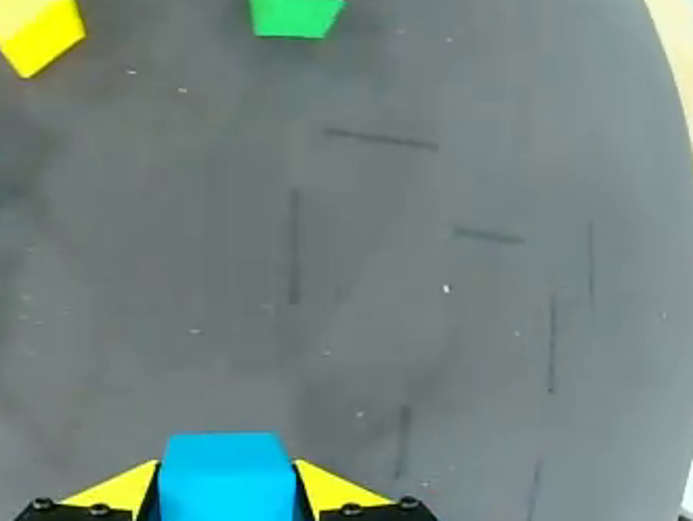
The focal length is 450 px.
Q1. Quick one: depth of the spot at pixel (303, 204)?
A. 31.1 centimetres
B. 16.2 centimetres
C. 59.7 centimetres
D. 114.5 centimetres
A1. B.

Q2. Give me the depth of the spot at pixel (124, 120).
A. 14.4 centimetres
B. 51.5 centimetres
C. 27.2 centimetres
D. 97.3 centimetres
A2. A.

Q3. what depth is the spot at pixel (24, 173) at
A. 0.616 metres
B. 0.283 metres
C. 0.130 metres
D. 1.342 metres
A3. C.

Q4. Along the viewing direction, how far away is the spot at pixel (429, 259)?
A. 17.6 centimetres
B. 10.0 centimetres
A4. A.

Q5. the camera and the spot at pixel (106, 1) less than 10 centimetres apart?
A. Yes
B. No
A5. B.

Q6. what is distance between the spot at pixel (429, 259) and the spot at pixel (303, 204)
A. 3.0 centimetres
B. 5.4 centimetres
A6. B.

